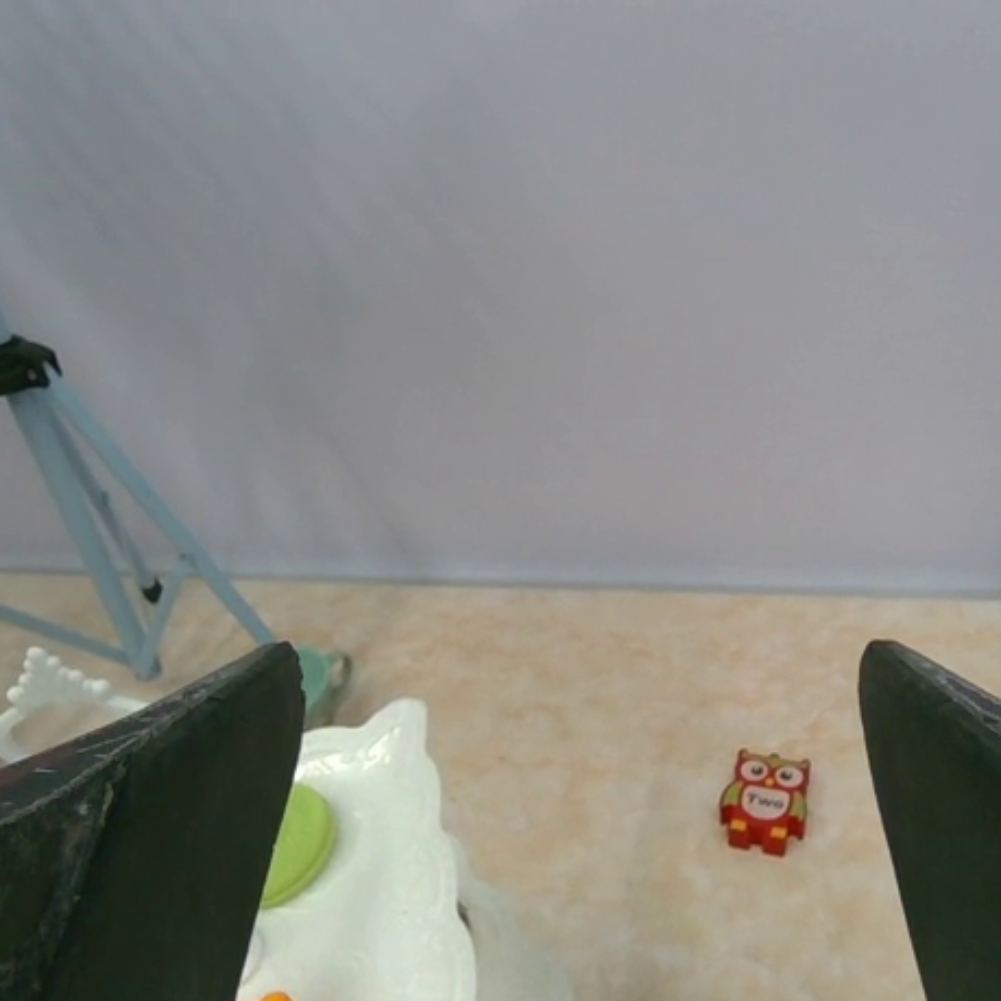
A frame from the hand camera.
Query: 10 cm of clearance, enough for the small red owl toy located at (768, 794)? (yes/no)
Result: Yes.
